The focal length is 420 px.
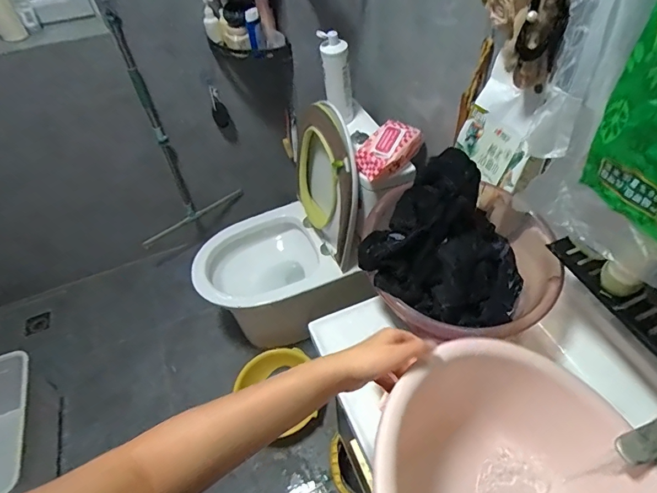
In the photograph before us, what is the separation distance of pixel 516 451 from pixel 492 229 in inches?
14.83

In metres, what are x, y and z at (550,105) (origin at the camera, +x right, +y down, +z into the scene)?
(0.276, -0.175, 0.503)

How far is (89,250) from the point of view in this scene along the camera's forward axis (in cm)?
180.7

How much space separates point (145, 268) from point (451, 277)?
1.570 metres

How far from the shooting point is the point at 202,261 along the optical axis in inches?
54.53

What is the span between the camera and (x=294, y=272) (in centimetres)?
159.0

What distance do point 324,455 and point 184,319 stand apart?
0.771 metres

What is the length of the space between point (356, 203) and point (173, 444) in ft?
2.720

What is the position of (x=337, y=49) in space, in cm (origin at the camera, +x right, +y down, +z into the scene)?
(2.4, -51.4, 108.4)

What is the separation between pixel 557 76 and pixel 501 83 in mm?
274

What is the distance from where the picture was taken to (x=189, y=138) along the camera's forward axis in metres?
1.643

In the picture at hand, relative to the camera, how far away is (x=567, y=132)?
514 mm

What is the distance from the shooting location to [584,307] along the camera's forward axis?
726 mm

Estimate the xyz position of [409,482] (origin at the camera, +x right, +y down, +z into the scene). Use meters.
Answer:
(0.104, 0.301, 0.528)

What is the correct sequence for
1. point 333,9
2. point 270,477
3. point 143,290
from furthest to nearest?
point 143,290
point 270,477
point 333,9

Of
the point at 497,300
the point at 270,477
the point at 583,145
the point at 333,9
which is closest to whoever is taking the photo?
the point at 583,145

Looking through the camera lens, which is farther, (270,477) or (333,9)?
(270,477)

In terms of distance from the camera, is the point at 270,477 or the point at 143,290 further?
the point at 143,290

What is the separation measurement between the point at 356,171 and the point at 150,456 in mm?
828

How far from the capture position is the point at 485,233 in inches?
29.68

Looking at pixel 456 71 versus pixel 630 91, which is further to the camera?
pixel 456 71

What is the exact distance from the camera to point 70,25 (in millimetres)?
1301

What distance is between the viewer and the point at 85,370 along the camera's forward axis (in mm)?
1573
